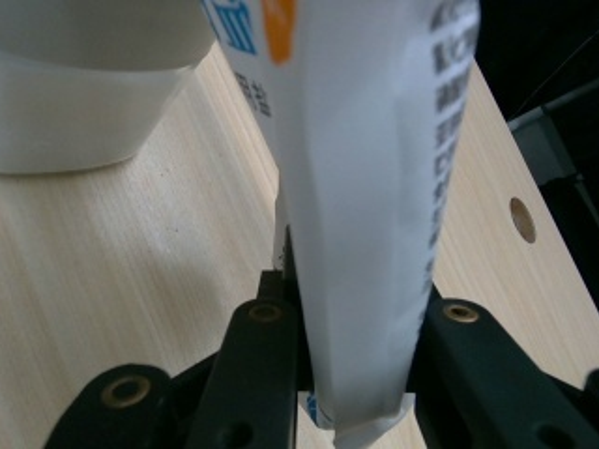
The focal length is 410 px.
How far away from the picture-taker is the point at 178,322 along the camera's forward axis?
0.161 meters

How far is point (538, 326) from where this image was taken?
34.9cm

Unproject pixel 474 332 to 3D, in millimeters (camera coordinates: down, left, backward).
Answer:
(18, -30, -69)

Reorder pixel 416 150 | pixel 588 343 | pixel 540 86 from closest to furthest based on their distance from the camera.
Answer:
pixel 416 150, pixel 588 343, pixel 540 86

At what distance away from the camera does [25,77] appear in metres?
0.098

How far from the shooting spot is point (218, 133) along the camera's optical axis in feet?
0.667

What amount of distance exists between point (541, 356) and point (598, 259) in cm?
100.5

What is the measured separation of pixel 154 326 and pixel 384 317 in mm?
119

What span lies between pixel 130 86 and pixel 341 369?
96 mm

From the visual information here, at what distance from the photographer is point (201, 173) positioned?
0.622ft

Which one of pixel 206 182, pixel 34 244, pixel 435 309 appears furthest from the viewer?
pixel 206 182

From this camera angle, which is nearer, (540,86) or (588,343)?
(588,343)

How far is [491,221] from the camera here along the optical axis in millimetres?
358

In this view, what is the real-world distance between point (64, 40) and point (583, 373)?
0.463m

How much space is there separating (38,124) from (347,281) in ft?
0.355

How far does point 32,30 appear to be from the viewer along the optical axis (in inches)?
3.24

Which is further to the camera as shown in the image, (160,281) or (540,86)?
(540,86)

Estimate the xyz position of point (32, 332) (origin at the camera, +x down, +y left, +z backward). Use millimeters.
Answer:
(35, 86, -131)

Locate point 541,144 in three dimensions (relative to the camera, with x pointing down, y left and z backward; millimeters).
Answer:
(-290, -882, -1461)

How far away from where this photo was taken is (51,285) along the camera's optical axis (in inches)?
5.47

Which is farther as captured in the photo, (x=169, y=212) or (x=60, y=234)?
(x=169, y=212)

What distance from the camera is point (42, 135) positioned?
0.405ft

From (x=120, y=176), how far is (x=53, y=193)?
2.6 centimetres
